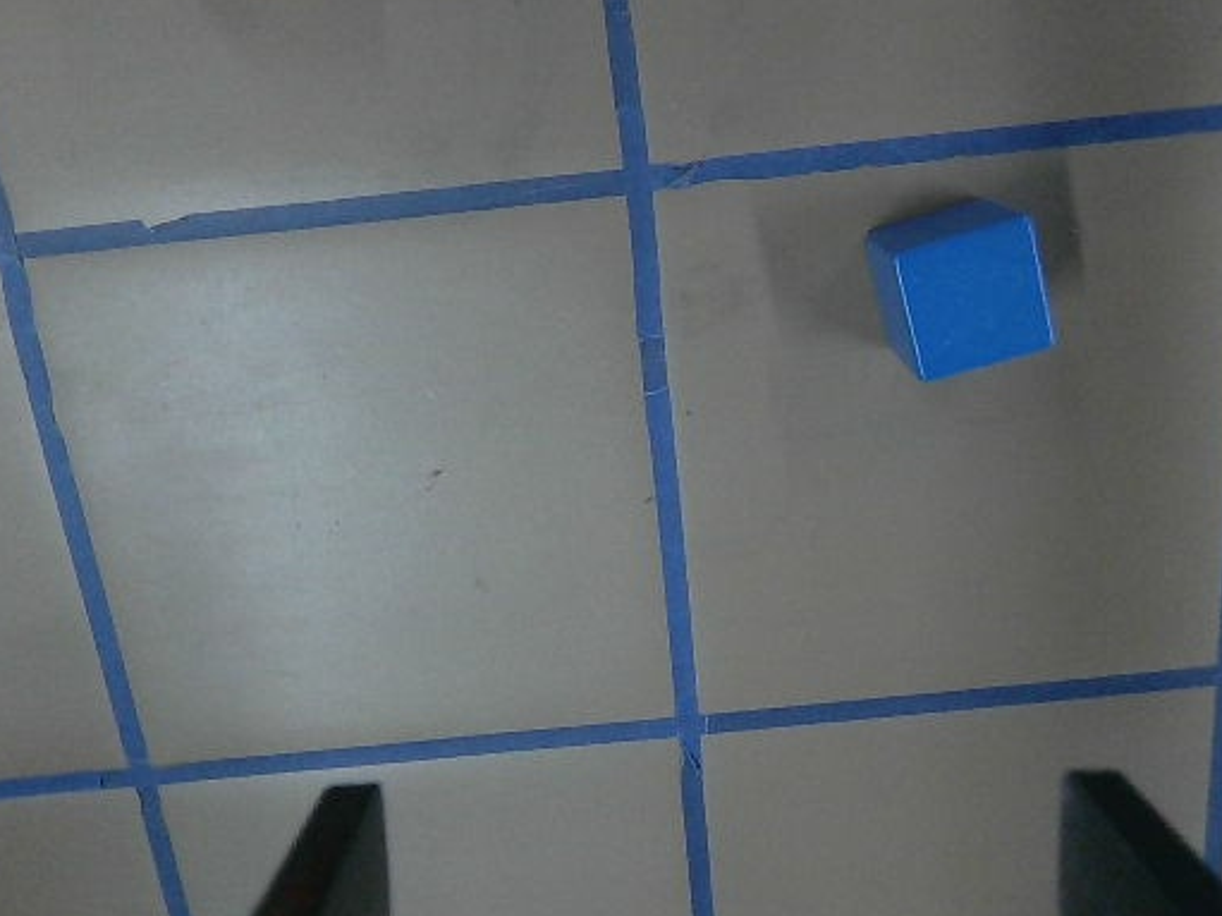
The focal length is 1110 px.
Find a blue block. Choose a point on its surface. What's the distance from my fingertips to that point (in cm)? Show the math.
Where the fingertips would meet: at (715, 802), depth ~ 16.0 cm
Blue block: at (960, 288), depth ~ 38.3 cm
Ahead = object depth - fingertip depth = 38.3 - 16.0 = 22.3 cm
Right of the fingertips ~ 10.1 cm
Down from the fingertips ~ -9.7 cm
Straight-line distance = sqrt(ahead**2 + right**2 + down**2) = sqrt(22.3**2 + 10.1**2 + (-9.7)**2) = 26.3 cm
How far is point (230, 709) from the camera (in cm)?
48.6
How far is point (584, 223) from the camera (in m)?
0.43
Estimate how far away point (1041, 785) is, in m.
0.50
